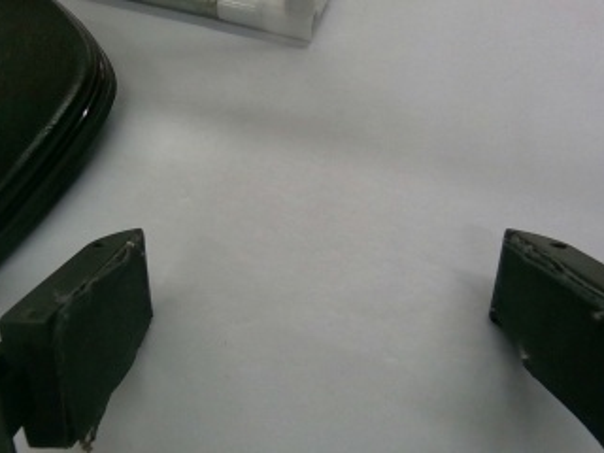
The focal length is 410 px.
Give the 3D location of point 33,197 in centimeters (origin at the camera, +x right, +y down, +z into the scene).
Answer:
(-7.5, -0.8, 11.1)

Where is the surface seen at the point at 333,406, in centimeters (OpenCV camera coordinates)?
(0.7, 4.3, 9.8)

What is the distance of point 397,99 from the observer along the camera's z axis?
142 mm

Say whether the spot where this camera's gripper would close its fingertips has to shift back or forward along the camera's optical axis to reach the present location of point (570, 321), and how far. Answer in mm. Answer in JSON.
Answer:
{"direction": "back", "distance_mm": 42}

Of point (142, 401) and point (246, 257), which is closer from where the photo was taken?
point (142, 401)

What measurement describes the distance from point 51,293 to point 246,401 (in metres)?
0.054

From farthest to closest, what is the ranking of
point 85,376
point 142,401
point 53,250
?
point 53,250 → point 142,401 → point 85,376

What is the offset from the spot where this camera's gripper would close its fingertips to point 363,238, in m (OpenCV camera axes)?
(0.013, -0.003, 0.005)

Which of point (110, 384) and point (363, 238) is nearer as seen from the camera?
point (110, 384)

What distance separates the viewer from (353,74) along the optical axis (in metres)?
0.146

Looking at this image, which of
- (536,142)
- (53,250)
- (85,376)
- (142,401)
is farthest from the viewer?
(536,142)

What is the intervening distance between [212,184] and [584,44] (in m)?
0.148

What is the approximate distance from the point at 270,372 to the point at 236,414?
1.2 centimetres

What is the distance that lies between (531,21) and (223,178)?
13.6 cm

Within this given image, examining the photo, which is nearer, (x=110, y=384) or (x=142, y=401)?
(x=110, y=384)

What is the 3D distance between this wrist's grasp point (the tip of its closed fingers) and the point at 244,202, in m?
0.027

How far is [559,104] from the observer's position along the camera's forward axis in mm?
143

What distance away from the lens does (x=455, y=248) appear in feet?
0.386

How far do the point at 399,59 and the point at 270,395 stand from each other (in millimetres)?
122

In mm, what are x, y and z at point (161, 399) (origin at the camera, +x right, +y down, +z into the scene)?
(-34, 42, 97)

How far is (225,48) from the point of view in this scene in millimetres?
150

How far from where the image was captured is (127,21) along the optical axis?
0.155 meters

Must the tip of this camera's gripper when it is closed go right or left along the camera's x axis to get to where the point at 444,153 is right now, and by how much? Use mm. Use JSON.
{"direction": "right", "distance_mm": 41}

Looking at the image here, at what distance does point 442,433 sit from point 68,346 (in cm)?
8.3

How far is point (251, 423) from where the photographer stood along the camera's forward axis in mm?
96

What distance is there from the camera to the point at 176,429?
0.312ft

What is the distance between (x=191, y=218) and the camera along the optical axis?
11.9 cm
